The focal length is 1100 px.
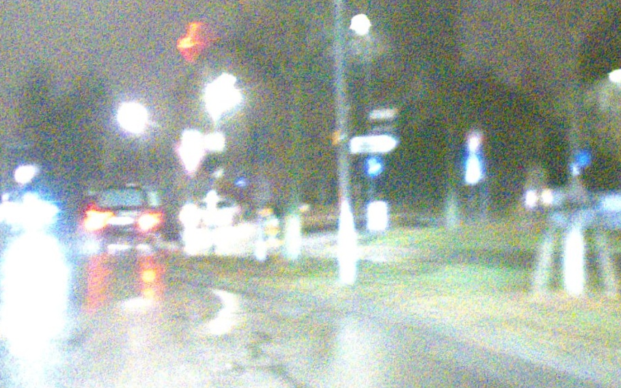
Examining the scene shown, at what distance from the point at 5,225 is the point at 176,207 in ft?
185

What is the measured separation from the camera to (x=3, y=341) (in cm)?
1223

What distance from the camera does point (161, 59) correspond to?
90.1 feet

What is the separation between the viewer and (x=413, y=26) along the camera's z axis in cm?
2148

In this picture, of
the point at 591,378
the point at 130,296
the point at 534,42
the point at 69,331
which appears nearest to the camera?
the point at 591,378

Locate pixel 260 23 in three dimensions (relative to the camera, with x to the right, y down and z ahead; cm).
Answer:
(-102, -337, 2294)

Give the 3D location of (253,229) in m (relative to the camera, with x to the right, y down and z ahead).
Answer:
(-1.42, 0.86, 27.80)

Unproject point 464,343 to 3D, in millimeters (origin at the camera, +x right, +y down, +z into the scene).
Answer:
(1611, 1494, 11468)

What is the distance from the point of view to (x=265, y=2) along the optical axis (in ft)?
65.1

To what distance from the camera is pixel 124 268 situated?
32.7 meters

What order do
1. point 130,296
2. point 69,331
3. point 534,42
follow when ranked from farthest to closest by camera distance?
1. point 130,296
2. point 534,42
3. point 69,331

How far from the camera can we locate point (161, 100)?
90.4ft

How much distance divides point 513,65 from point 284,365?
578 centimetres

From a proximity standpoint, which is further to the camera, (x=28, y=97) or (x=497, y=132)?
(x=28, y=97)

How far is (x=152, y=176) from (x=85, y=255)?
6133mm

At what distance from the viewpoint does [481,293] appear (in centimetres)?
1524

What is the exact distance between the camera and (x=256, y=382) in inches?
359

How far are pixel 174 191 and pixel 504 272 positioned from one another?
10874mm

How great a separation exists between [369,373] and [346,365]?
0.62 metres

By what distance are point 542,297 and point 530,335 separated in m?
3.12

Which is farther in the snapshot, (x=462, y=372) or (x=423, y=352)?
(x=423, y=352)

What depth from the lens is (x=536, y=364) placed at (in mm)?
9942

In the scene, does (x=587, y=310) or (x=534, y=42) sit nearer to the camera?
(x=587, y=310)
